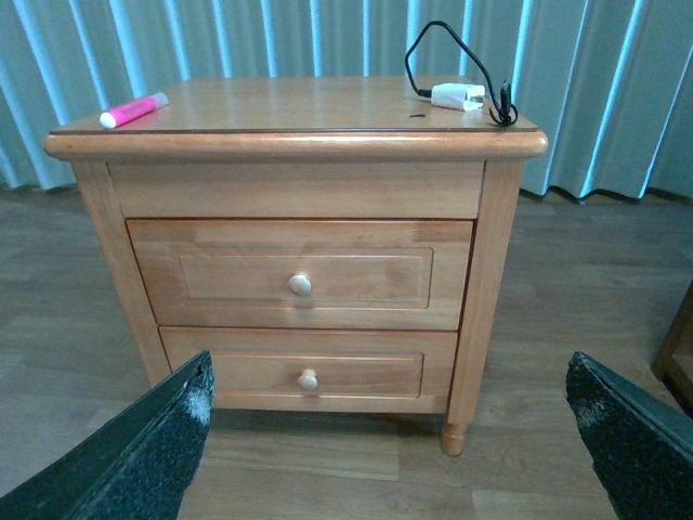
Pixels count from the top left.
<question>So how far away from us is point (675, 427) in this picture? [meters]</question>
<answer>0.073 meters</answer>
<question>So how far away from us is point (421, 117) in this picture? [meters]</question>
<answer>0.436 meters</answer>
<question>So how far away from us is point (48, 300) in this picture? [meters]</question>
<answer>1.041 meters</answer>
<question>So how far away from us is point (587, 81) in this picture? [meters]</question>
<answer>1.345 meters</answer>
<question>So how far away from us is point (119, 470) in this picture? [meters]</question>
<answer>0.064 meters</answer>
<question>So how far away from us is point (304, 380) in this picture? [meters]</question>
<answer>0.555 meters</answer>
